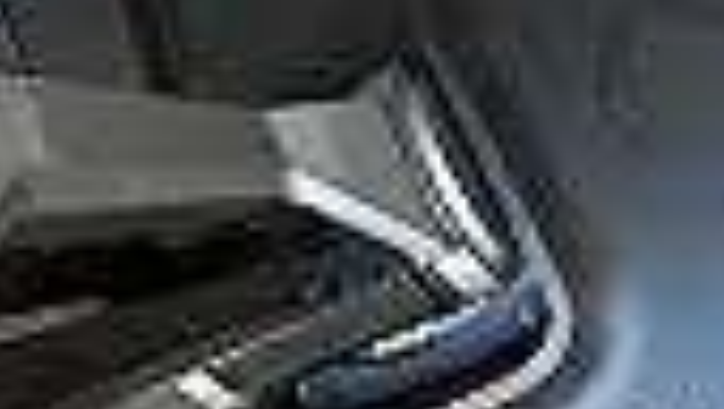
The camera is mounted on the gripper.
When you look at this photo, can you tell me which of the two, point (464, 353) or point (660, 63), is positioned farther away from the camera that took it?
point (464, 353)

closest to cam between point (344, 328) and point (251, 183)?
point (251, 183)

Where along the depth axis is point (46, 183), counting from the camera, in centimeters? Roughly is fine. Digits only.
17

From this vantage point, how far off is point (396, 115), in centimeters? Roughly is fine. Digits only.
34

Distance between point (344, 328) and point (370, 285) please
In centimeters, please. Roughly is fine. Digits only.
8

